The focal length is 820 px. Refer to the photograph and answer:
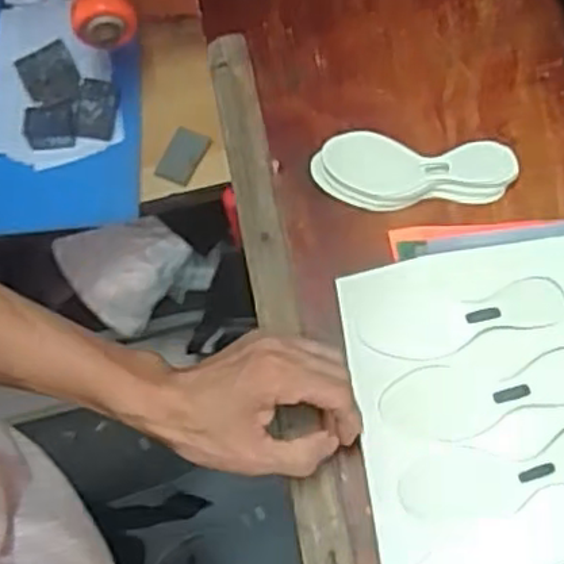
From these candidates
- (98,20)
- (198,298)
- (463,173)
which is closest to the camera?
(463,173)

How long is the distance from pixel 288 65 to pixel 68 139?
322mm

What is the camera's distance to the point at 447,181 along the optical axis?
603mm

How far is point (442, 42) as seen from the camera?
0.66 metres

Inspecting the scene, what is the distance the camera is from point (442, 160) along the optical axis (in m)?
0.61

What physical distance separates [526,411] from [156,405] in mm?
226

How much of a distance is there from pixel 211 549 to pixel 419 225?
3.063 ft

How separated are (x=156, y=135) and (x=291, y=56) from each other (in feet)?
0.90

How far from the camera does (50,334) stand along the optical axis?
493 millimetres

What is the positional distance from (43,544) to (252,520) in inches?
41.08

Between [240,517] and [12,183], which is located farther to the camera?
[240,517]

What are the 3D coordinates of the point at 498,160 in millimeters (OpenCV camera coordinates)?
(157, -89, 608)

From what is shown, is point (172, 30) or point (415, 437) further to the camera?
point (172, 30)

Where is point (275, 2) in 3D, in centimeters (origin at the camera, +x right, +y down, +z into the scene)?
(-0.6, -23.5, 68.6)

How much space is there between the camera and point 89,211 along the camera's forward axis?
86.7 centimetres

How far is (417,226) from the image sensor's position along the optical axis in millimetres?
609

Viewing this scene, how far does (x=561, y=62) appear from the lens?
647 millimetres

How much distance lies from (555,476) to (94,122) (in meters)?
0.61

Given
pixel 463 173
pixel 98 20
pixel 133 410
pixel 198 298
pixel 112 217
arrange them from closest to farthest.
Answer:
pixel 133 410, pixel 463 173, pixel 98 20, pixel 112 217, pixel 198 298

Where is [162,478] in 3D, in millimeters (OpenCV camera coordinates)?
(-217, 357, 1479)

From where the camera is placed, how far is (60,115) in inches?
34.52

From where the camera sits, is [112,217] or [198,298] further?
[198,298]

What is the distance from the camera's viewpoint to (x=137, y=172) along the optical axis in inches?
34.90
